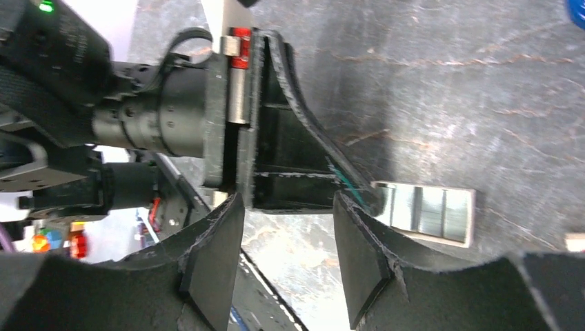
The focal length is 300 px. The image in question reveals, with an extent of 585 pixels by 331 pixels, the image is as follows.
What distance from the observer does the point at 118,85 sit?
168mm

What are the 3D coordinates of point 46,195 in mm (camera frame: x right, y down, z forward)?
(-247, 29, 298)

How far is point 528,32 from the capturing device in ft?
0.48

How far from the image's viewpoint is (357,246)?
0.309ft

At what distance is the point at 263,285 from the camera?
0.28 metres

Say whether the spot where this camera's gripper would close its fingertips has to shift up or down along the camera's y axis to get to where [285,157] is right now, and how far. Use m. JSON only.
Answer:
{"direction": "up", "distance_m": 0.022}

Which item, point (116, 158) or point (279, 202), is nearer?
point (279, 202)

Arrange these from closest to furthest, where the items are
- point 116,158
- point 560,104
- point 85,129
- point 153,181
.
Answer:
point 560,104
point 85,129
point 153,181
point 116,158

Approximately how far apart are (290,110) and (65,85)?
110 millimetres

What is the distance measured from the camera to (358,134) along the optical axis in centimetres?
21.0

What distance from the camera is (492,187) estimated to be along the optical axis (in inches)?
6.13

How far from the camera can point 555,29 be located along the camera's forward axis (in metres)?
0.14

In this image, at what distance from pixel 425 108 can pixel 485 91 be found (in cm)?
3.2

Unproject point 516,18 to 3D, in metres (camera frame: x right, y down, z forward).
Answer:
(0.113, -0.074, 0.149)

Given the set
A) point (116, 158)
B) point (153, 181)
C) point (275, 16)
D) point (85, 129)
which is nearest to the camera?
point (85, 129)

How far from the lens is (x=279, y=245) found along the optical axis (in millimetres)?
264

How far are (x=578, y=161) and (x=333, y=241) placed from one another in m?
0.15

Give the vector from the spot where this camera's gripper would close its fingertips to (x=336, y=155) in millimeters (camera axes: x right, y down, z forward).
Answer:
(28, -23, 22)

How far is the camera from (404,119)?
18.8 cm

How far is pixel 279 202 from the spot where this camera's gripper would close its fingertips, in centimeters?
3.2

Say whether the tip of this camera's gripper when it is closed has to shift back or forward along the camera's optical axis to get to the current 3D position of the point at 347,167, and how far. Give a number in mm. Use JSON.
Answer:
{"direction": "forward", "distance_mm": 24}

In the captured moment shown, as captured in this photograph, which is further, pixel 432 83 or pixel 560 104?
pixel 432 83

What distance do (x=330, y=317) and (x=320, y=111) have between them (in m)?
0.16

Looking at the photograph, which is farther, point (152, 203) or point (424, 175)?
point (152, 203)

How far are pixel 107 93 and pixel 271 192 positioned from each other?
107mm

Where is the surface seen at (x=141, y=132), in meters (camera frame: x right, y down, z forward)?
(-0.087, -0.020, 0.174)

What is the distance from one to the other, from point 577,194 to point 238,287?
0.27 meters
